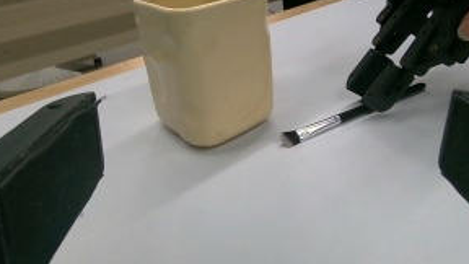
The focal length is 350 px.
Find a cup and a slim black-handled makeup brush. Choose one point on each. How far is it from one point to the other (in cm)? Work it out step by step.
Cup: pixel (201, 20), depth ≈ 22.4 cm
Slim black-handled makeup brush: pixel (295, 136), depth ≈ 26.7 cm
Offset in the image plane ≈ 10.4 cm
Depth offset = 26.7 − 22.4 = 4.3 cm
Total distance = √(offset in the image plane² + depth offset²) = √(10.4² + 4.3²) = 11.3 cm
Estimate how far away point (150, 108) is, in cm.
34.2
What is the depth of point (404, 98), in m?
0.309
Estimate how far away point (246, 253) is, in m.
0.185
